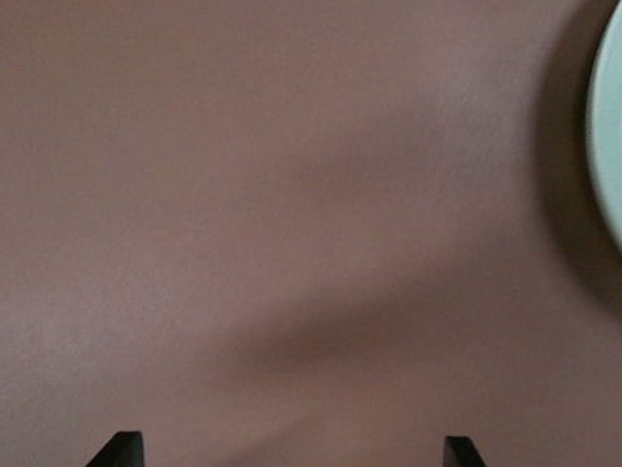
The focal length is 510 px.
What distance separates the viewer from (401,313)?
23.3cm

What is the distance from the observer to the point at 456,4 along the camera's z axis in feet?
0.78

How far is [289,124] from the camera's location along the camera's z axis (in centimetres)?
23.3

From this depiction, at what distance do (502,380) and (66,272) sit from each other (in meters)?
0.21

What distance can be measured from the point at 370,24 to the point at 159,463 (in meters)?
0.22

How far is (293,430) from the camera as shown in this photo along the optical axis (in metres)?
0.23

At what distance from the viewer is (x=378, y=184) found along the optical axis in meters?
0.23

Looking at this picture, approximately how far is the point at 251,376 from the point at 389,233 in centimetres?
9.1

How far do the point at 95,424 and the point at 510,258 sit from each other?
0.20 meters

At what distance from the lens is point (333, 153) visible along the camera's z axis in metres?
0.23

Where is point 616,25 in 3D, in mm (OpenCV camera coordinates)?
(127, -86, 212)

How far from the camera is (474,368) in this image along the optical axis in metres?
0.23

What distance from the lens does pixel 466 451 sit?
132mm

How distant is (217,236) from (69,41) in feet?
0.35

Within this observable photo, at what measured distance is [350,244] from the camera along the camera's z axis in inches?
9.16

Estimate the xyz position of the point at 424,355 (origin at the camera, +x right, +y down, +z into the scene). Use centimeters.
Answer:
(5.3, 5.7, 23.3)

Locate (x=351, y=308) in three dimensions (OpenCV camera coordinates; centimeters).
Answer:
(1.9, 3.5, 23.2)

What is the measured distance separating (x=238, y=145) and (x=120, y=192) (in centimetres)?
5.6
